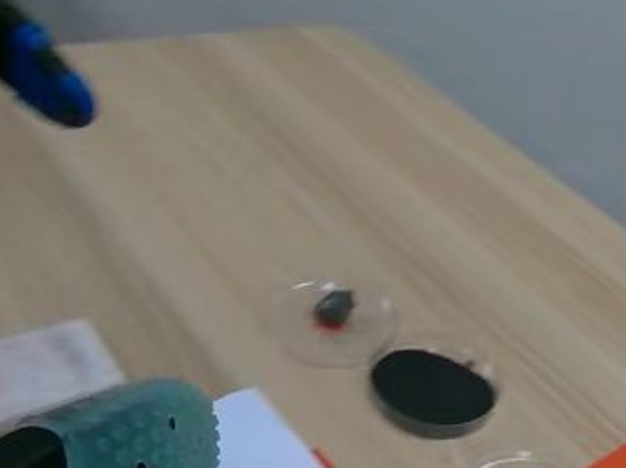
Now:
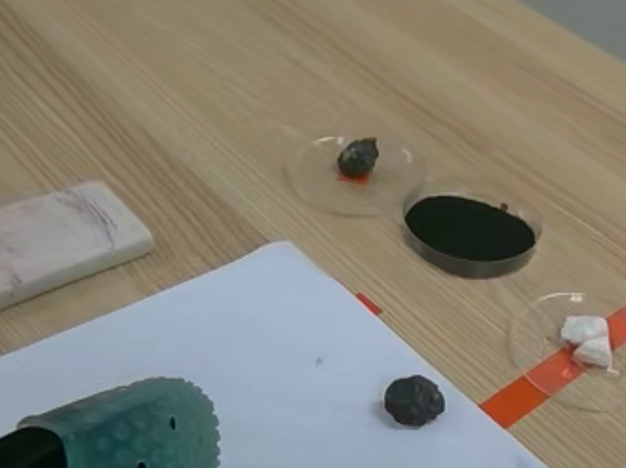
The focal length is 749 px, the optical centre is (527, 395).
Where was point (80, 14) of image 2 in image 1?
[99, 144]
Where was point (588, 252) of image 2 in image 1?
[545, 416]
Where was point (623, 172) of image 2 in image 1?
[591, 332]
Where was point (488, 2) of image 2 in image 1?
[486, 150]
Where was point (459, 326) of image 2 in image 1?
out of view
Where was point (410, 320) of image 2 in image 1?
out of view
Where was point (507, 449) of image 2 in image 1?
out of view
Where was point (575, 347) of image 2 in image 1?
out of view
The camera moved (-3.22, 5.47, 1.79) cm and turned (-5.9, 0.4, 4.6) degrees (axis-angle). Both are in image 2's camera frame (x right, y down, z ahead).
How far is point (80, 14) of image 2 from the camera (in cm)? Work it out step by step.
In image 1: (99, 144)
Lens distortion: too large to triangulate
Depth by eye ≈ 56.9 cm
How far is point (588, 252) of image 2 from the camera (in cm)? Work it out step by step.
In image 1: (545, 416)
Lens distortion: small
Corrected for the turn = (545, 416) rotated by (5.9, -0.4, -4.6) degrees = (538, 338)
Parallax in y = 338 - 252 = 86 px
Pixels from centre = 338 - 395 = -57 px
Depth = (focal length * move down - pixels from centre * move ahead) / parallax = (749 * 5.47 - (-57) * 1.79) / 86 = (4097.03 - (-102.03)) / 86 = 4199.06 / 86 = 48.8 cm
